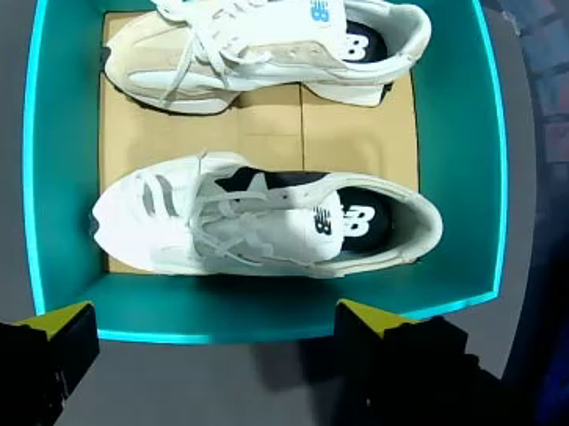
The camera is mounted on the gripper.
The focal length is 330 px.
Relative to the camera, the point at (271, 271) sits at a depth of 0.251 meters.
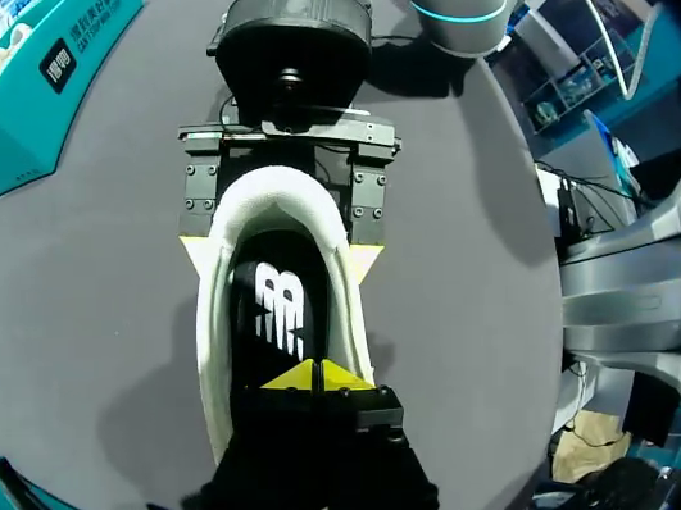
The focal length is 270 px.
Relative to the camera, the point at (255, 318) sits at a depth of 0.151 meters.
